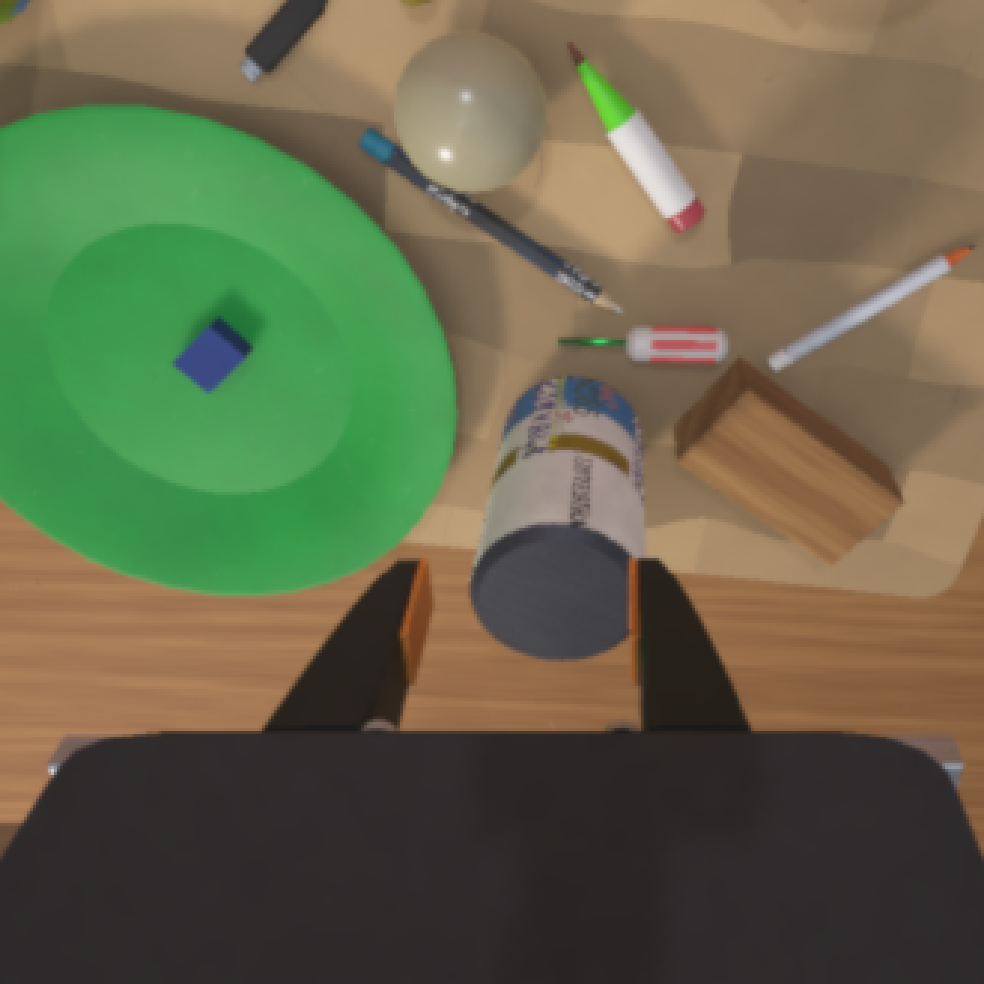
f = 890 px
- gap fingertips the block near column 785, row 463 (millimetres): 246
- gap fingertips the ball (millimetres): 192
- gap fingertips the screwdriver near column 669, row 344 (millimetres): 231
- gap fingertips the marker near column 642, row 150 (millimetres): 226
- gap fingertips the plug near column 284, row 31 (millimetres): 265
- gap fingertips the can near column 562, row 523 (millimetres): 142
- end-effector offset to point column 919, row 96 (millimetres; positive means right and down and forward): [+139, -46, +236]
